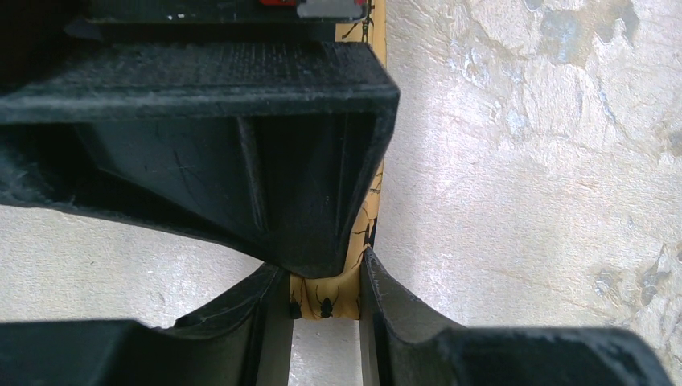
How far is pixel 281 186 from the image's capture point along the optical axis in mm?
78

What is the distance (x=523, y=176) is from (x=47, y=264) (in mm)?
214

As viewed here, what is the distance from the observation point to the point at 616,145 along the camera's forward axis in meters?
0.162

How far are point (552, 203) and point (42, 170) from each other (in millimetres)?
182

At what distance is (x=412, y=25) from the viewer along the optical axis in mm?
153

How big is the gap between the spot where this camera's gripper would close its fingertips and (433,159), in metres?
0.062

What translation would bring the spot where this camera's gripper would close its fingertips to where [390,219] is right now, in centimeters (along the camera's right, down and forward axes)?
(2.8, -1.3, 0.9)

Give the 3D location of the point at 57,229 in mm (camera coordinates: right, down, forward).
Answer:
(-123, 15, 147)

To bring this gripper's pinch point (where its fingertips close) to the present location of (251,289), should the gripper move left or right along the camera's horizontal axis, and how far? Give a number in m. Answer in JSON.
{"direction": "left", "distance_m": 0.018}

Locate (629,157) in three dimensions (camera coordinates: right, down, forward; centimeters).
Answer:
(13.5, -1.7, 16.3)

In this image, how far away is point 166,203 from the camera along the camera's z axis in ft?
0.259

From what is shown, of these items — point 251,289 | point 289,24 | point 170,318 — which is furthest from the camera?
point 170,318

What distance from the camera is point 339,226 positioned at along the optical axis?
0.085m

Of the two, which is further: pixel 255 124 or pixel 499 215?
pixel 499 215

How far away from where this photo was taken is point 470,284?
161 millimetres

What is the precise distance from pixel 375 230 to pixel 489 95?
80mm

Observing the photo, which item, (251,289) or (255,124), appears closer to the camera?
(255,124)

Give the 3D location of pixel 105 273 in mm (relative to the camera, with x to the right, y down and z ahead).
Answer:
(-104, 35, 150)

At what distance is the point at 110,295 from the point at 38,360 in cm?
14.3

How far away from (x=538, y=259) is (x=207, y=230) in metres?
0.149

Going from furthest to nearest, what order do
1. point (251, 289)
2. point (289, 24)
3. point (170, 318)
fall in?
point (170, 318), point (251, 289), point (289, 24)

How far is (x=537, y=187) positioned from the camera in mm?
161

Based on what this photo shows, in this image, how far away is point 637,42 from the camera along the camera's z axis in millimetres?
160

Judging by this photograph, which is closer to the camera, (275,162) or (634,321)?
(275,162)

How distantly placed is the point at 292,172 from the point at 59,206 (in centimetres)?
4.5

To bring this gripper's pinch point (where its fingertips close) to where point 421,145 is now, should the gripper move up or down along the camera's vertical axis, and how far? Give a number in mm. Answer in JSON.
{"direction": "up", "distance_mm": 46}

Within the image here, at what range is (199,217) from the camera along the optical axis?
8.3cm
